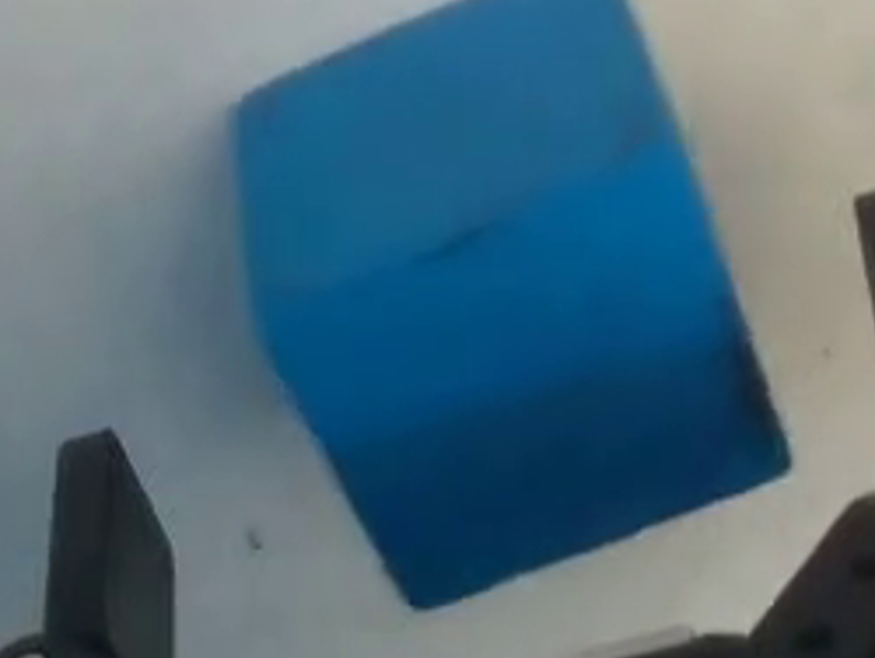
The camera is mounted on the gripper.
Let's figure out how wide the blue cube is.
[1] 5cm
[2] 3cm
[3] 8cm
1
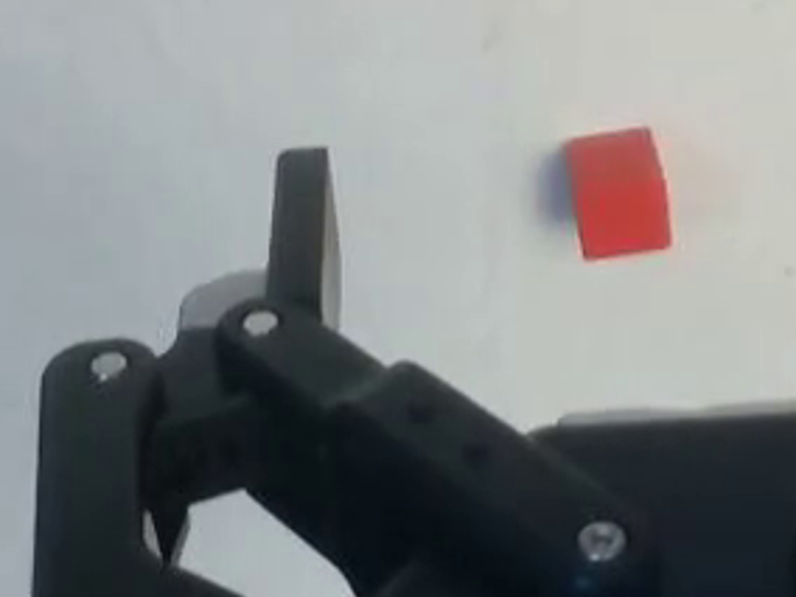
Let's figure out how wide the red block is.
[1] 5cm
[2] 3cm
2
